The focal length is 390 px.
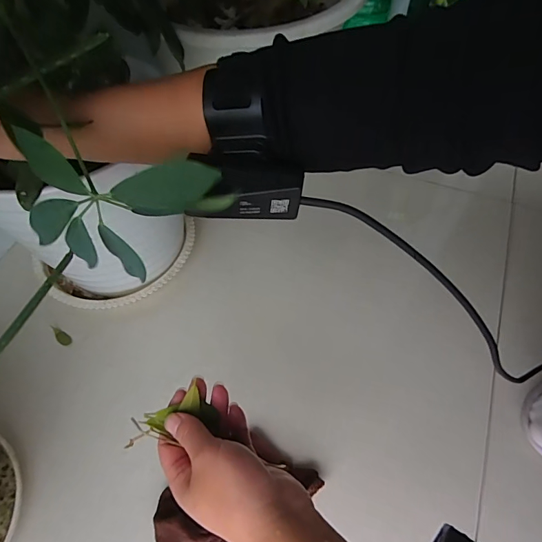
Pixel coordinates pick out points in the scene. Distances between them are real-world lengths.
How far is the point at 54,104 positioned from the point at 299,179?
14.8 centimetres

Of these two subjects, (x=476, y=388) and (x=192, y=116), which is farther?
(x=476, y=388)

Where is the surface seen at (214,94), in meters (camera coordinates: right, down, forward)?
(-0.033, -0.102, 0.229)

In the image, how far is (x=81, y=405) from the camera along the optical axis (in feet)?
1.40

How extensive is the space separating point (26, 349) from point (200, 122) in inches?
14.77

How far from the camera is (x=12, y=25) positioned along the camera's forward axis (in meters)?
0.20

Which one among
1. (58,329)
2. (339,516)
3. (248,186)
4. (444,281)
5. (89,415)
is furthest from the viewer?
(58,329)

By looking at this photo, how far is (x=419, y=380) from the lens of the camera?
1.433ft

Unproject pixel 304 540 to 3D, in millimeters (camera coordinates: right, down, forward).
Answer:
(17, 139, 193)

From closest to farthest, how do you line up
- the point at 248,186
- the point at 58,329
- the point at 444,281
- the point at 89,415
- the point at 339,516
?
the point at 248,186 → the point at 444,281 → the point at 339,516 → the point at 89,415 → the point at 58,329

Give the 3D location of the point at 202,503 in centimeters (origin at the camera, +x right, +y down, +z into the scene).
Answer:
(-3.9, 13.2, 21.4)

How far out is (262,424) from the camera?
1.361 feet

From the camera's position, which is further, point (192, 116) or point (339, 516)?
point (339, 516)

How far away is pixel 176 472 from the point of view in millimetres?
246

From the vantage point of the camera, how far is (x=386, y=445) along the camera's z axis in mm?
404

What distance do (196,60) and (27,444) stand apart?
0.44 metres

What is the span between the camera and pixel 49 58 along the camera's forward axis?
210 millimetres

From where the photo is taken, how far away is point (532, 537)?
0.35 metres

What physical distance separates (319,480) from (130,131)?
34.4 cm

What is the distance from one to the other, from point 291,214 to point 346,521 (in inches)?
11.53

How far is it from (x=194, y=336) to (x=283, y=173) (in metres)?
0.30

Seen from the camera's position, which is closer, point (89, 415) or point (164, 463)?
point (164, 463)

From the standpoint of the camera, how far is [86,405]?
0.43 meters
